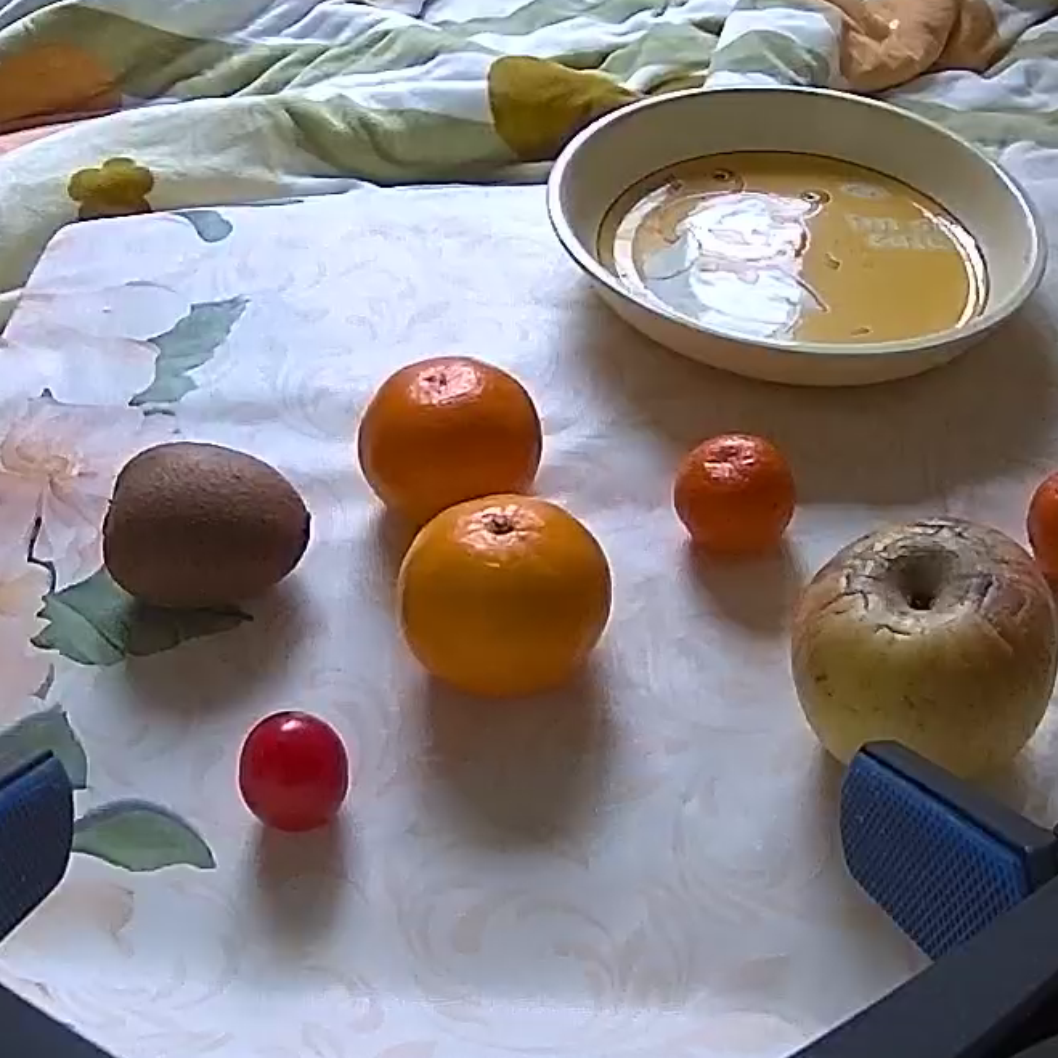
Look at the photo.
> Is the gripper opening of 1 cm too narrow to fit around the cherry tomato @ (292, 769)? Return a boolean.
true
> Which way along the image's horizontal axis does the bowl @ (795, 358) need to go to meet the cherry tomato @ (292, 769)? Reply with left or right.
left
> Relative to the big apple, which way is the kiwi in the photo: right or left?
left
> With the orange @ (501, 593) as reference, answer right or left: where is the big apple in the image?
right
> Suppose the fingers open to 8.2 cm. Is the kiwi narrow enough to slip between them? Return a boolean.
true
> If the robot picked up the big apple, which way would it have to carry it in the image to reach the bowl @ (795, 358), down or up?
up
